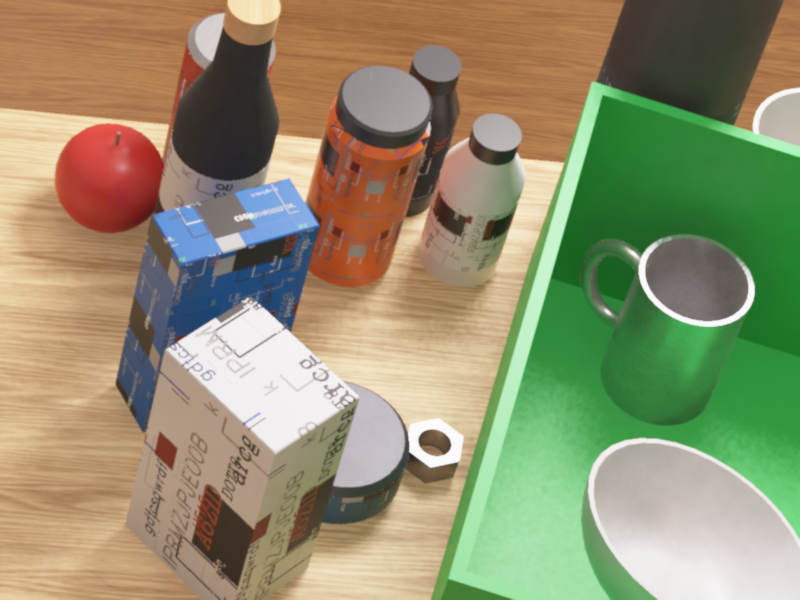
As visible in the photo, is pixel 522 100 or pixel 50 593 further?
pixel 522 100

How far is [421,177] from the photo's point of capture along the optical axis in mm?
2121

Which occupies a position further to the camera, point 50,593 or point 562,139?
point 562,139

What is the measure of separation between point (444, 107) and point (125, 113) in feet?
3.551

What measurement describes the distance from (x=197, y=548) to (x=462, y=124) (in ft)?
4.389

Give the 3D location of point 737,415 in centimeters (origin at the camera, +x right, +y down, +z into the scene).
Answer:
(20.7, 7.1, 209.4)

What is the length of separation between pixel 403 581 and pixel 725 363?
278 millimetres

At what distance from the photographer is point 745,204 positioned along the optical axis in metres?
2.048

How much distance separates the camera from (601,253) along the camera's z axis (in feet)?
6.757

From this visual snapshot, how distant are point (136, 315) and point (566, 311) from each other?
30.0 cm

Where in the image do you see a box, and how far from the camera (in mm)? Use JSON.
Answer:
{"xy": [213, 275], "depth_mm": 1908}

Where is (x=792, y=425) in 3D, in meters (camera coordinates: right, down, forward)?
(0.241, 0.077, 2.098)

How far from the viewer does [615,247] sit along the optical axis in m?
2.050

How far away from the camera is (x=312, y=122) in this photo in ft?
10.385

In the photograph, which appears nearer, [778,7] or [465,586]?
[465,586]

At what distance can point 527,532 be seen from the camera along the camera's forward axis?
6.581ft

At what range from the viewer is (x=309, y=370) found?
1.843 m

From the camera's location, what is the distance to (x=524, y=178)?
6.811 feet
